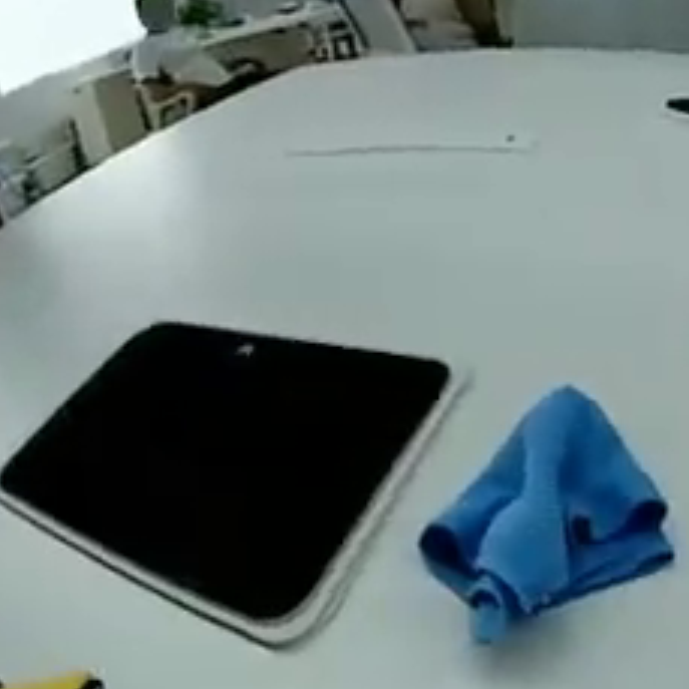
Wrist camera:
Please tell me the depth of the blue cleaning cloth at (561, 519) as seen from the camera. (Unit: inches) 8.3 in
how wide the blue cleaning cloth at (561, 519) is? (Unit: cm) 8.4 cm
